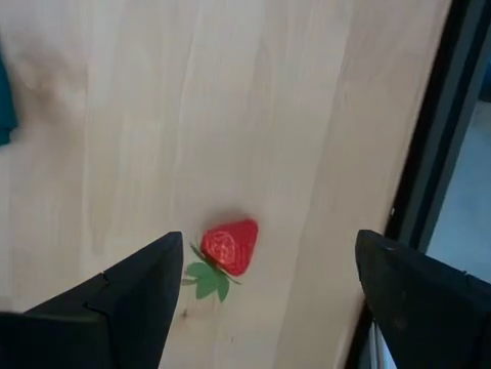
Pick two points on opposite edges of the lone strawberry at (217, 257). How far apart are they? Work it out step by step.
Real size ≈ 3.5 cm
Opposite edges: (195, 252), (249, 265)
Apparent size = √((249 - 195)² + (265 - 252)²) = 56 px
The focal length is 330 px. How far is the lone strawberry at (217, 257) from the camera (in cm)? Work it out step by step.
Depth = focal length × real size / apparent size = 330 × 3.5 / 56 = 20.6 cm
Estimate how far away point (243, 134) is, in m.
0.20
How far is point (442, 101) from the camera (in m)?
0.19
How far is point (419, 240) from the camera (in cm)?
20.7
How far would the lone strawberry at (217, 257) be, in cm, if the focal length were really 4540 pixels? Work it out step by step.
Depth = focal length × real size / apparent size = 4540 × 3.5 / 56 = 283.8 cm
